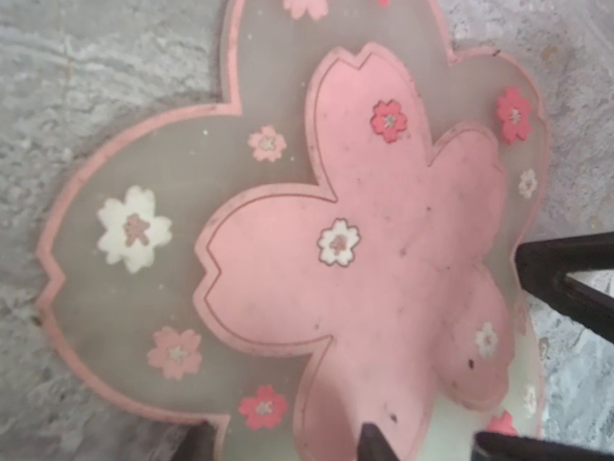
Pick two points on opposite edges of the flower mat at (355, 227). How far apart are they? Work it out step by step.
Real span ≈ 14.5 cm
Edges: (149, 417), (524, 72)
Apparent span = √((524 − 149)² + (417 − 72)²) = 510 px
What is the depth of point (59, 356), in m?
0.082
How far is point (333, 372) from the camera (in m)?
0.105
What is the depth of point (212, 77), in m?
0.090
